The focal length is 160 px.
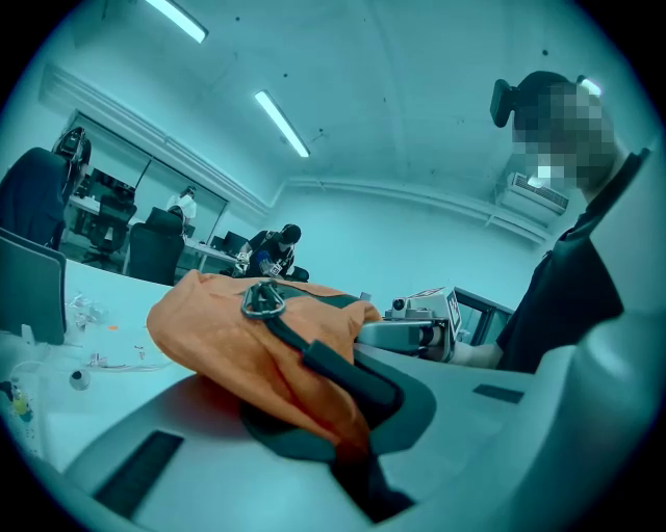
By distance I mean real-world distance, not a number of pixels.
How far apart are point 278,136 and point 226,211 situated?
186.8 cm

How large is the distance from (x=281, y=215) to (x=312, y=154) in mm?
1476

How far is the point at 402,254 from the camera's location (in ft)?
7.301

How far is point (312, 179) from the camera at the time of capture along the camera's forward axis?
2998 millimetres

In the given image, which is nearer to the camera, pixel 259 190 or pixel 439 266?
pixel 439 266

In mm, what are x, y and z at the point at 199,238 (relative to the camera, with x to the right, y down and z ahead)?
(-2789, -583, 2689)

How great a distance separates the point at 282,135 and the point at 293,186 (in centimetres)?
144.8

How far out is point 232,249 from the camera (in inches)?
116.16

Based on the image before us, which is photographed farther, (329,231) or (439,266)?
(329,231)

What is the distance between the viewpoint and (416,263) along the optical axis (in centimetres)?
211.2

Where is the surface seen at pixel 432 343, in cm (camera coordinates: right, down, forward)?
(12.2, 9.5, 16.2)

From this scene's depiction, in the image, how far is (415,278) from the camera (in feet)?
6.788

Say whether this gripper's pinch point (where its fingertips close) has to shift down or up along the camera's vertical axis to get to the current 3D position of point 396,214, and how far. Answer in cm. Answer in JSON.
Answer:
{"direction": "up", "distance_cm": 89.7}

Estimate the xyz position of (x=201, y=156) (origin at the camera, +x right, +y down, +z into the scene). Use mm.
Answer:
(-2042, -1718, 1713)

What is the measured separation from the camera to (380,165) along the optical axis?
2425 mm

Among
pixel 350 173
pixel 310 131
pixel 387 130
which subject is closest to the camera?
pixel 387 130

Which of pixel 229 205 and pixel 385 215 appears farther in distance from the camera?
pixel 229 205

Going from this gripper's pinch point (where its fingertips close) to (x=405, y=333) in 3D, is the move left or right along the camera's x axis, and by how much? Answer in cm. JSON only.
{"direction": "right", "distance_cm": 6.3}

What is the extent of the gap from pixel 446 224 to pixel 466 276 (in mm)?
826

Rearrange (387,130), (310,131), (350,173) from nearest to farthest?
(387,130) → (310,131) → (350,173)

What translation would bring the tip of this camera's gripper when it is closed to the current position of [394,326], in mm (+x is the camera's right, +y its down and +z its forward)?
(50, 4, 26)

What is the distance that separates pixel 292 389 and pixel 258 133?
12.914 ft

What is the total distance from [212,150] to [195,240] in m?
1.698

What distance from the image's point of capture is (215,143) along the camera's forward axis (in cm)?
201.1

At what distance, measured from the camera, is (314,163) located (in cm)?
296.4

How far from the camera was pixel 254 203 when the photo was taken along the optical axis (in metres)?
3.119

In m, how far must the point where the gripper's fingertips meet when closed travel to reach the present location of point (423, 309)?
0.150
